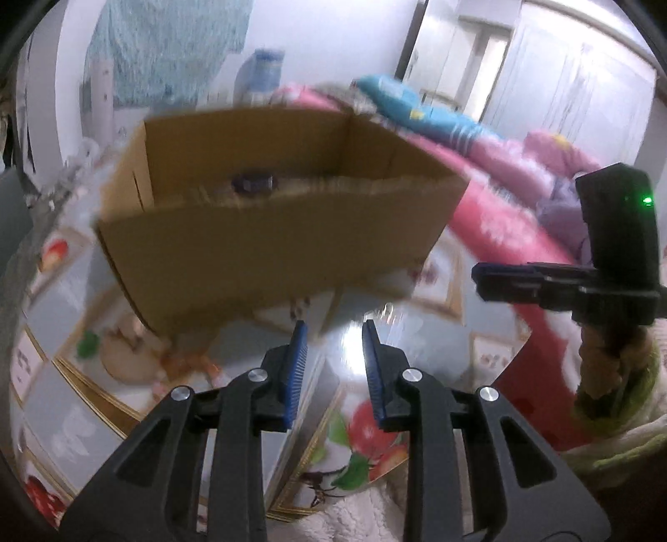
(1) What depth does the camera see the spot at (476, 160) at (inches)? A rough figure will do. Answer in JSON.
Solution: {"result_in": 25}
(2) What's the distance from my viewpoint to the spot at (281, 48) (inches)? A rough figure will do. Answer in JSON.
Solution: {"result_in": 58}
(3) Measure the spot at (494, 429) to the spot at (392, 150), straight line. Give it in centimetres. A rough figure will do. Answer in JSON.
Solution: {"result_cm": 31}
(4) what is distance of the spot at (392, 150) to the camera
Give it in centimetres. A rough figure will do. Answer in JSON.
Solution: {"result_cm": 30}
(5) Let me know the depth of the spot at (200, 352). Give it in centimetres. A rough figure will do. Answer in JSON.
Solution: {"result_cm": 16}
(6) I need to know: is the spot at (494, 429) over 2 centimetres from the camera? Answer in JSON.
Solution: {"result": true}
